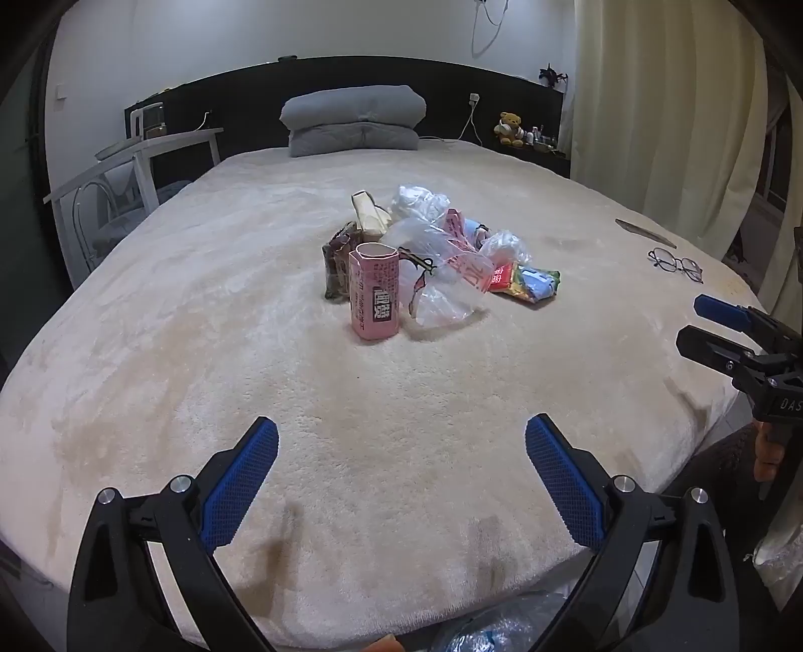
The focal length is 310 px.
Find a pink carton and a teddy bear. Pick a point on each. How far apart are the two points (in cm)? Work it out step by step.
Pink carton: pixel (375, 261), depth ≈ 19.0 cm
Teddy bear: pixel (508, 130), depth ≈ 165.5 cm
Gap across the image ≈ 150.8 cm
Depth gap = 165.5 − 19.0 = 146.5 cm
Straight-line distance = √(gap across the image² + depth gap²) = √(150.8² + 146.5²) = 210.2 cm
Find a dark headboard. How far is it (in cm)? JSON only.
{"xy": [246, 100], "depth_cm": 122.8}
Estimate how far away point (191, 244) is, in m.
0.366
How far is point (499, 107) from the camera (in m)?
1.614
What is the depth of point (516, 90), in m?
1.560
